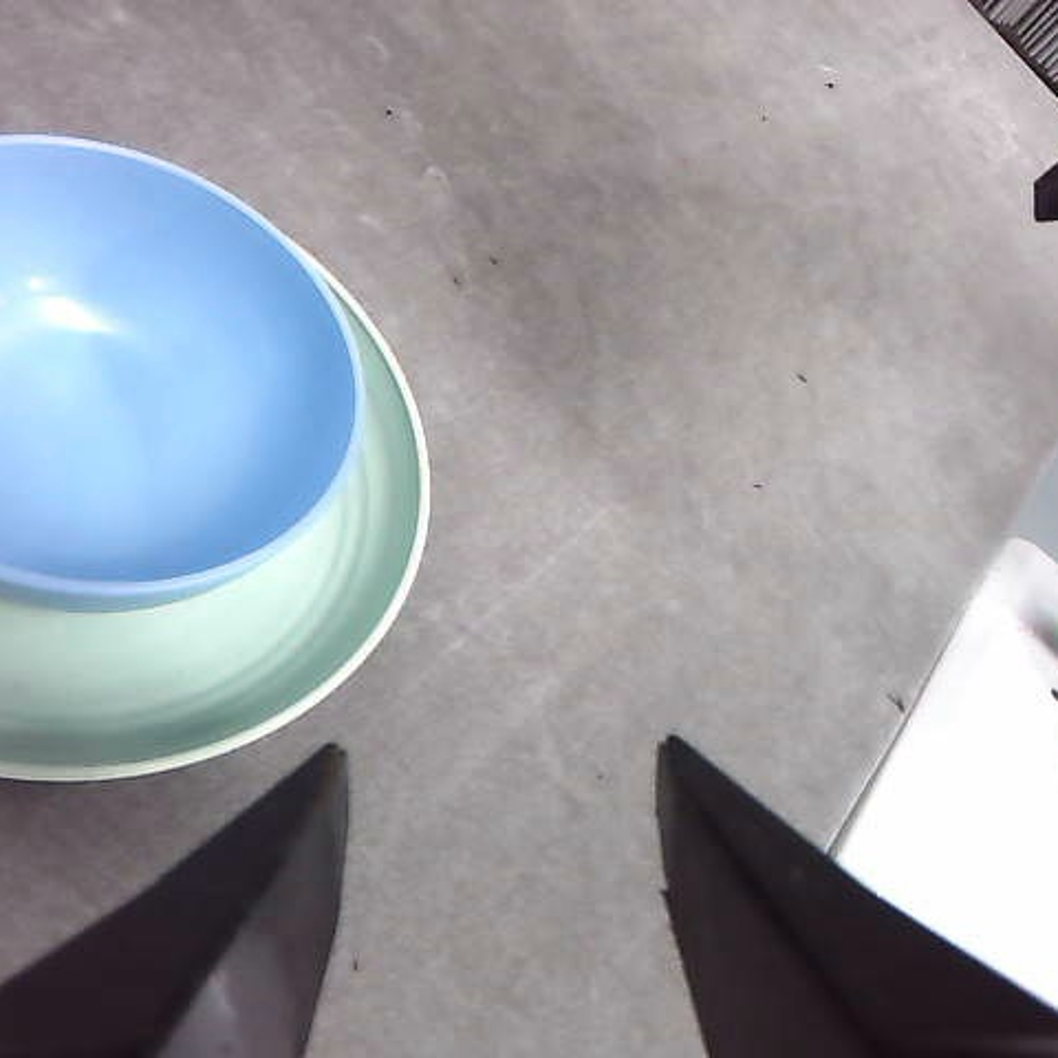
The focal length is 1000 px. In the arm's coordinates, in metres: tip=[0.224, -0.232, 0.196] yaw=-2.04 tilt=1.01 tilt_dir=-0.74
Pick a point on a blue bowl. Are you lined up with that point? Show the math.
Blue bowl: at (76, 373)
Going straight down, the gripper lands at: (241, 998)
Offset right in the picture ≈ -0.077 m
Offset up in the picture ≈ 0.159 m
Picture right, in the arm's axes = (cos(yaw), sin(yaw)) = (cos(-2.04), sin(-2.04)) = (-0.452, -0.892)
Picture up, in the arm's axes = (-sin(yaw), cos(yaw)) = (0.892, -0.452)
Move = offset right · picture right + offset up · picture up = -0.077 · (-0.452, -0.892) + 0.159 · (0.892, -0.452) = (0.177, -0.003) m
Target = tip + move = (0.224, -0.232) + (0.177, -0.003) = (0.401, -0.235) m
Length of the move = √(0.177² + (-0.003)²) = 0.177 m
Lined up (within 0.02 m)? 0.177 ≥ 0.02, so no
